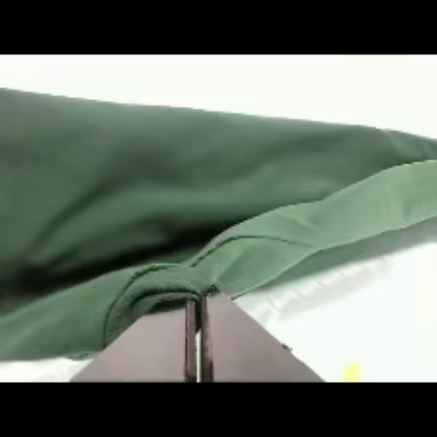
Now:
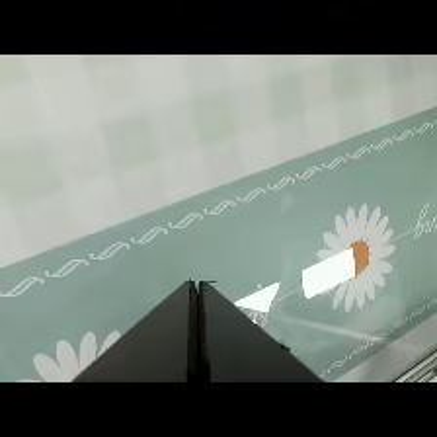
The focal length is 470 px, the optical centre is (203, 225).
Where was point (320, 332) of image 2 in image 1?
out of view
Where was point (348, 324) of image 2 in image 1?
out of view
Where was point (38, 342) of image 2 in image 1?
out of view
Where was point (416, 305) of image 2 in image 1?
out of view
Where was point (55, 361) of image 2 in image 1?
out of view
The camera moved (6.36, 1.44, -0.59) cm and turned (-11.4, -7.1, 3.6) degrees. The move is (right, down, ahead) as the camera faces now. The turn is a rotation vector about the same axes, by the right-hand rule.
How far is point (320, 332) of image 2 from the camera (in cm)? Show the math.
In image 1: out of view, so can't triangulate
Depth by eye: about 50.4 cm
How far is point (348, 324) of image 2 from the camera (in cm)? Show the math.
In image 1: out of view, so can't triangulate
Depth by eye: about 52.3 cm
